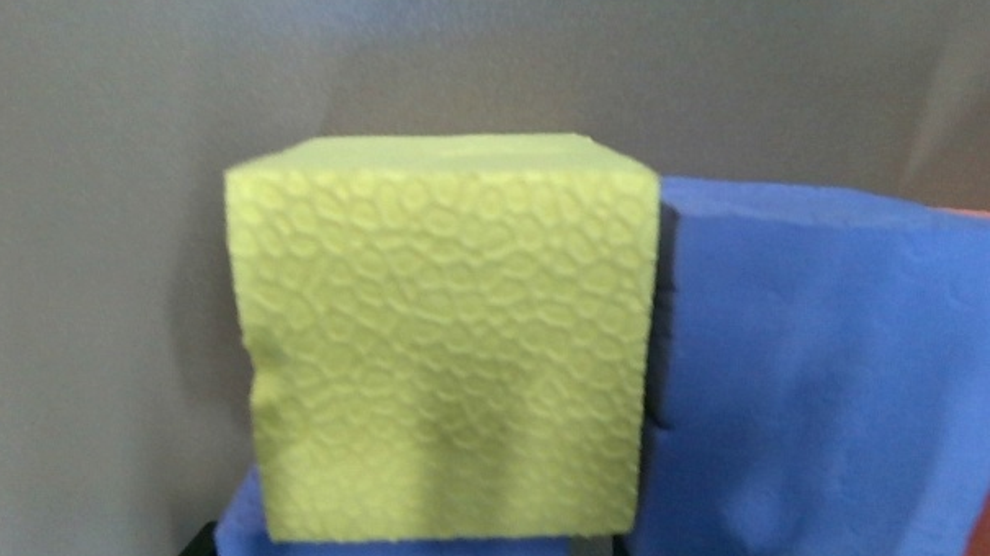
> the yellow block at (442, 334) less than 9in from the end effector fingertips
yes
